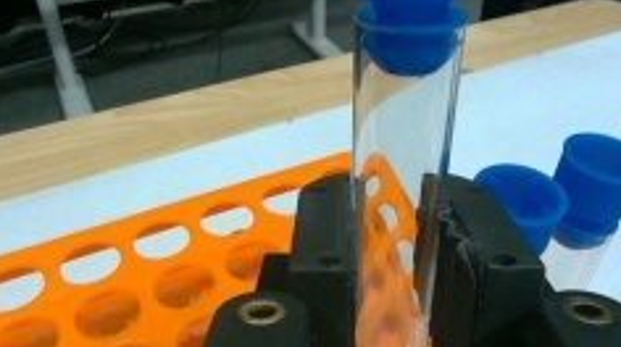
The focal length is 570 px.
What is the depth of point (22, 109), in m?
1.519
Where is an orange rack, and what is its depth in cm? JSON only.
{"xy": [82, 308], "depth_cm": 16.2}
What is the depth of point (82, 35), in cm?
180.8
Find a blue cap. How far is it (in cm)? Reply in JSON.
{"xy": [601, 172], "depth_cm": 10.7}
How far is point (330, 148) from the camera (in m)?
0.312
